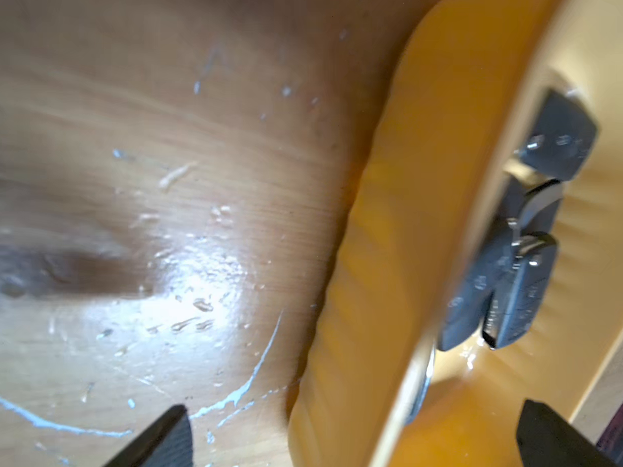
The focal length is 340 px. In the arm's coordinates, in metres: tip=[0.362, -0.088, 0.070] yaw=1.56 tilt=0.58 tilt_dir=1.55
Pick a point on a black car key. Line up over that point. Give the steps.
Black car key: at (557, 148)
Spot straight below the gripper: (271, 298)
Offset right in the image ≈ 0.146 m
Offset up in the image ≈ 0.042 m
Image right, in the arm's axes = (cos(yaw), sin(yaw)) = (cos(1.56), sin(1.56)) = (0.011, 1.000)
Image up, in the arm's axes = (-sin(yaw), cos(yaw)) = (-1.000, 0.011)
Move = offset right × image right + offset up × image up = 0.146 × (0.011, 1.000) + 0.042 × (-1.000, 0.011) = (-0.040, 0.146) m
New position = tip + move = (0.362, -0.088) + (-0.040, 0.146) = (0.322, 0.058) m
Distance to move = √((-0.040)² + 0.146²) = 0.151 m
Lined up before the move (within 0.02 m)? 0.151 ≥ 0.02, so no
